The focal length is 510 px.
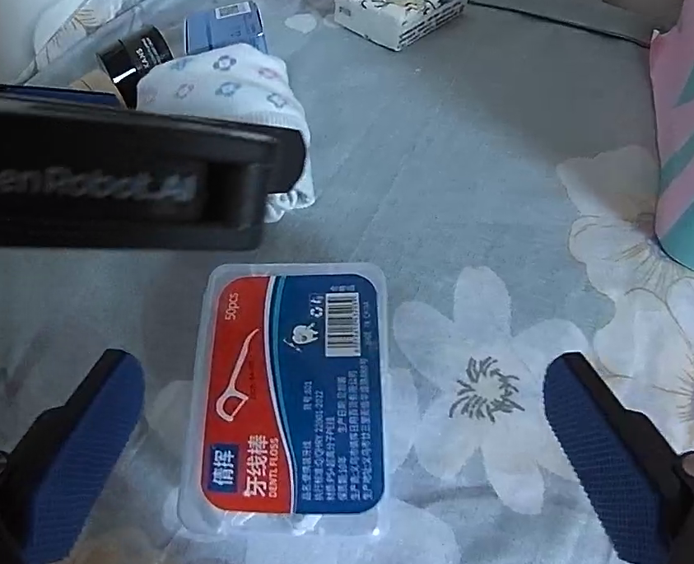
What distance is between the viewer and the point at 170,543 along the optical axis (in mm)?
137

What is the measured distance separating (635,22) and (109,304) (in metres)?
0.322

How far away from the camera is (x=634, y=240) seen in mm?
175

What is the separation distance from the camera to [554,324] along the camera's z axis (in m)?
0.163

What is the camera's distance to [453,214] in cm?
18.9

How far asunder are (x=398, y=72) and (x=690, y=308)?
0.172 metres

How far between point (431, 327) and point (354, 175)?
2.87 inches

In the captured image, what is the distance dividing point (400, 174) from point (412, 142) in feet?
0.064

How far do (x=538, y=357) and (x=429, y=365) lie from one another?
3.6 centimetres

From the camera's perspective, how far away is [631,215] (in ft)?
0.590

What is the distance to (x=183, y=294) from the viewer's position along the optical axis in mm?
182

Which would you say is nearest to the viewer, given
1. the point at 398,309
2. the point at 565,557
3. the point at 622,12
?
the point at 565,557

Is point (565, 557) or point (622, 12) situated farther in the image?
point (622, 12)

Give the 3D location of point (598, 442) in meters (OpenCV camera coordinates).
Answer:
(0.048, 0.033, 0.086)

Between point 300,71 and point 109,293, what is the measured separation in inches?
5.63

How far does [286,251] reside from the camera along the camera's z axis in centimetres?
18.7

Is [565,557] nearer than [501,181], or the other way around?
[565,557]

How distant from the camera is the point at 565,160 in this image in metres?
0.196

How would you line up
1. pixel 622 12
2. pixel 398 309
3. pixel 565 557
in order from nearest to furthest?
pixel 565 557 → pixel 398 309 → pixel 622 12

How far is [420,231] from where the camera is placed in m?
0.187

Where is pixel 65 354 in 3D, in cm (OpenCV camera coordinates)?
(-10.7, 3.1, 17.2)

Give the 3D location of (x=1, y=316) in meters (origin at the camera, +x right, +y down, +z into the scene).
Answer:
(-0.148, 0.020, 0.182)

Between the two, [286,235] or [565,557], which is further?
[286,235]
